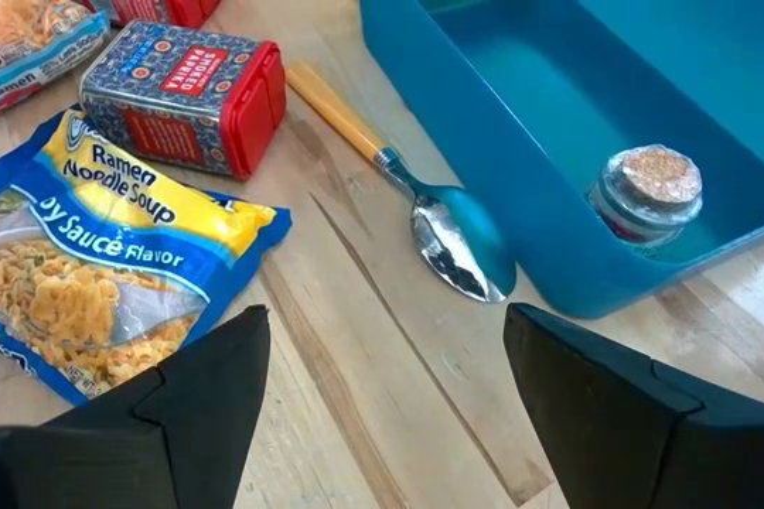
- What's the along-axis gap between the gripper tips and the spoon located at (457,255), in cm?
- About 10.9 centimeters.
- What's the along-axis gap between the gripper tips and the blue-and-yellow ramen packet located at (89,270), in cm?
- About 7.0 centimeters.
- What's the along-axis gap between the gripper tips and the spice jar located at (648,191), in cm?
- About 7.3 centimeters.
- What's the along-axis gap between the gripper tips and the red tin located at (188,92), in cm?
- About 13.5 centimeters.
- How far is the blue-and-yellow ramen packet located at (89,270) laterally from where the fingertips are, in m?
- Left 0.115 meters.
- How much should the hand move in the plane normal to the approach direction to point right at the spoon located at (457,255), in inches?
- Right 1.5 inches; down 0.9 inches.
